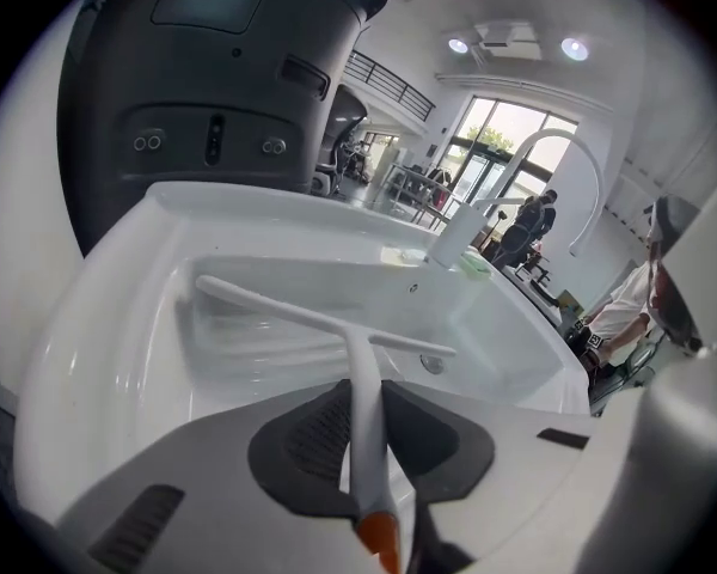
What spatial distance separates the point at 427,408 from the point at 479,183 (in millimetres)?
5658

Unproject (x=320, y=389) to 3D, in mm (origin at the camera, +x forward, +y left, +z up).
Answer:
(91, 21, -56)

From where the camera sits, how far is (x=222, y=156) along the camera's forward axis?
0.239 m

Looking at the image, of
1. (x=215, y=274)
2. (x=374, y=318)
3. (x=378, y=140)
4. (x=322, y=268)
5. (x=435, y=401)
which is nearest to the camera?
(x=435, y=401)

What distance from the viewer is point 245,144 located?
0.831ft

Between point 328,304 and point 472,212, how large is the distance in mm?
269

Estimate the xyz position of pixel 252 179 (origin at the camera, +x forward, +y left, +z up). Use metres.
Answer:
(0.312, 0.218, 0.221)

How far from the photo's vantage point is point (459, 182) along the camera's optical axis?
4.256 metres

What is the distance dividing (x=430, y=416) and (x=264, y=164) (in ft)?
1.483

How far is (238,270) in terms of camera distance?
0.142 metres

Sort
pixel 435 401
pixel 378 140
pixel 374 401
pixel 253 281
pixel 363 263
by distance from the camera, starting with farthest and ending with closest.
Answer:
1. pixel 378 140
2. pixel 363 263
3. pixel 253 281
4. pixel 374 401
5. pixel 435 401

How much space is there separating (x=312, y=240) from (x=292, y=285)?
0.056 meters

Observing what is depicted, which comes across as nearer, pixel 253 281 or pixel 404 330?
pixel 253 281

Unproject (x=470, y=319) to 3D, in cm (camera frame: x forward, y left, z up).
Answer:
(41.7, -28.9, -8.5)

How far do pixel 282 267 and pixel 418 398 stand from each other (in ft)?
0.492

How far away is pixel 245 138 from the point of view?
0.245 meters

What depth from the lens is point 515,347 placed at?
12.70 inches

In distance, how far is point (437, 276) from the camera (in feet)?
0.957

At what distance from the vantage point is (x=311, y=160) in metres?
0.406

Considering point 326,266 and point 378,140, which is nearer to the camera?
point 326,266

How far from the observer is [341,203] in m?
0.235

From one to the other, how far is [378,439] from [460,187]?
5.819 metres

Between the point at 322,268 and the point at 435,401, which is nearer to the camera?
the point at 435,401
